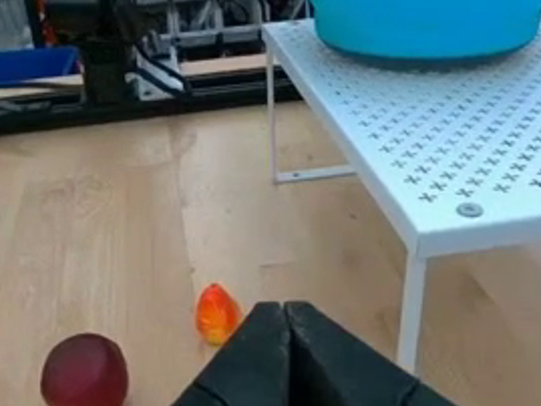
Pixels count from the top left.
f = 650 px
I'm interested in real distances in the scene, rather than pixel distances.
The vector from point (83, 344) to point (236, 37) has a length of 82.1 inches.
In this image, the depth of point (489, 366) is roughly 15.0 inches.
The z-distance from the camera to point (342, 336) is 3.5 inches.
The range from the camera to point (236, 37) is 91.3 inches.
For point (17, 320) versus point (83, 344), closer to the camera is point (83, 344).
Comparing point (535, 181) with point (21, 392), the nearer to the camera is point (535, 181).
